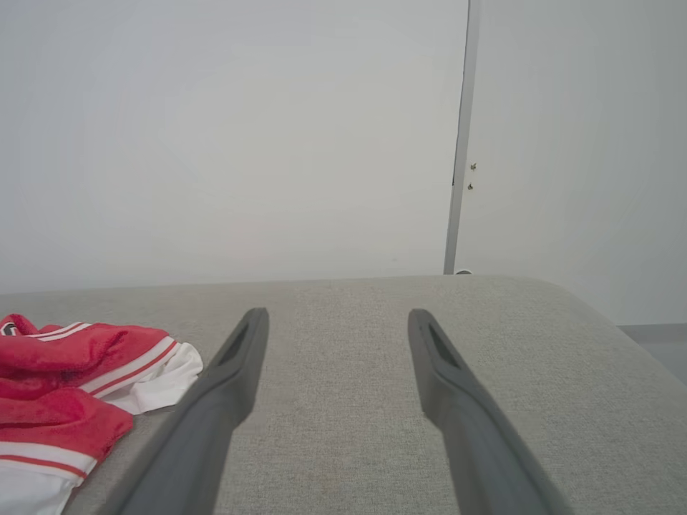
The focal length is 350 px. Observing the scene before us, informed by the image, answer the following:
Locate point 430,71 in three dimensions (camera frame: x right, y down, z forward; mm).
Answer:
(137, -292, 558)

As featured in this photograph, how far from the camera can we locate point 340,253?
0.683 metres

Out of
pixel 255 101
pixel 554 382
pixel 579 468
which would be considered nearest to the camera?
pixel 579 468

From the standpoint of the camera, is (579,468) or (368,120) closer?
(579,468)

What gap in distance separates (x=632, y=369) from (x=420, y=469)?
9.48 inches

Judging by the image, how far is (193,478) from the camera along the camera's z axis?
0.212ft

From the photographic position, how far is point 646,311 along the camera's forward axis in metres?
0.808

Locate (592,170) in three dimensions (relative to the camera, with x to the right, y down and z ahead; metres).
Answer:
(0.461, -0.161, 0.659)

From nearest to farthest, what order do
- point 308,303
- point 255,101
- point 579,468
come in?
point 579,468, point 308,303, point 255,101

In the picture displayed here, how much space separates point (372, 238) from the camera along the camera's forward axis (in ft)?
2.210

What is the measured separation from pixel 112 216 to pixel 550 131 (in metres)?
0.795

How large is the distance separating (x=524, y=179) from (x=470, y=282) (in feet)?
0.945

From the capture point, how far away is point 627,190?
67.7 cm

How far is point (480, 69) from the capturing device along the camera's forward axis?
57.4 centimetres

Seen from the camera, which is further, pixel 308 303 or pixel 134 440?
pixel 308 303

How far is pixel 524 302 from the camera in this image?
0.446 m

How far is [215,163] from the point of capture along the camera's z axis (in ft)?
1.969

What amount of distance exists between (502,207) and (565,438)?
1.639 feet

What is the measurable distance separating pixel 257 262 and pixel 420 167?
13.73 inches

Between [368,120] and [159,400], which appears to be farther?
[368,120]

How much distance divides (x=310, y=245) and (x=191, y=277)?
0.793ft

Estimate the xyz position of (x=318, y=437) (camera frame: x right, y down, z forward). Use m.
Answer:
(-0.018, 0.134, 0.264)

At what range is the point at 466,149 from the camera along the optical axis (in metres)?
0.629
